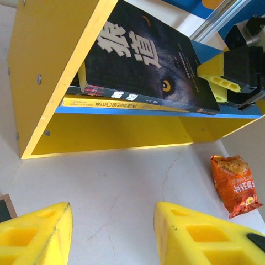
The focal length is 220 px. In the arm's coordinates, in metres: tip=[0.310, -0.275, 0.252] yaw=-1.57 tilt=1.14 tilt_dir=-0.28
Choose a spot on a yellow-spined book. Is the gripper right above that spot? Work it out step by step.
Yellow-spined book: pixel (115, 102)
Where the gripper would land: (14, 258)
Offset right in the image ≈ 0.046 m
Offset up in the image ≈ 0.144 m
Image right, in the arm's axes = (cos(yaw), sin(yaw)) = (cos(-1.57), sin(-1.57)) = (0.001, -1.000)
Image up, in the arm's axes = (-sin(yaw), cos(yaw)) = (1.000, 0.001)
Move = offset right * image right + offset up * image up = 0.046 * (0.001, -1.000) + 0.144 * (1.000, 0.001) = (0.144, -0.046) m
New position = tip + move = (0.310, -0.275) + (0.144, -0.046) = (0.454, -0.321) m
Length of the move = sqrt(0.144^2 + (-0.046)^2) = 0.151 m
Lined up (within 0.02 m)? 0.151 >= 0.02, so no
